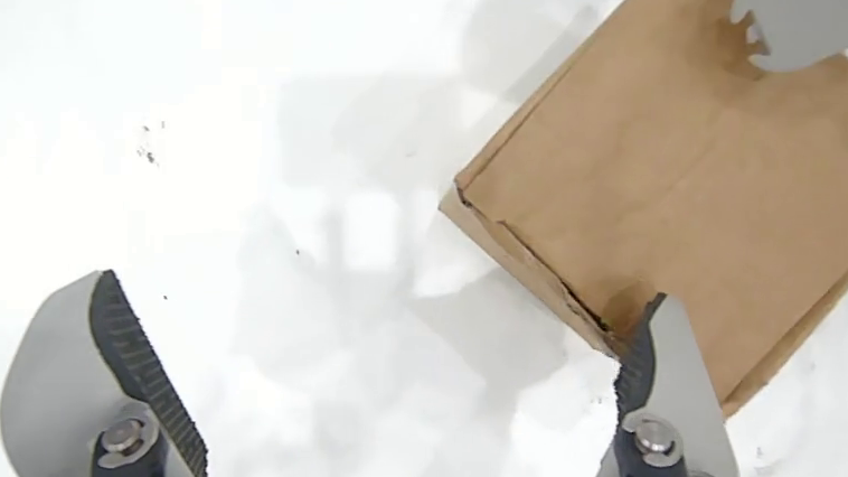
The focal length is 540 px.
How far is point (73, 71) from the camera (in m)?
0.194
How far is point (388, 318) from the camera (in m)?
0.201
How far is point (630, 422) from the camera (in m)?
0.090
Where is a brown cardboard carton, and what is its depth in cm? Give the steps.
Position in the image: (691, 172)
Opposite edges: (571, 56), (833, 304)
Apparent span = sqrt((833 - 571)^2 + (304 - 56)^2) = 361 px
True span ≈ 8.9 cm
Distance = focal length * true span / apparent span = 540 * 8.9 / 361 = 13.3 cm
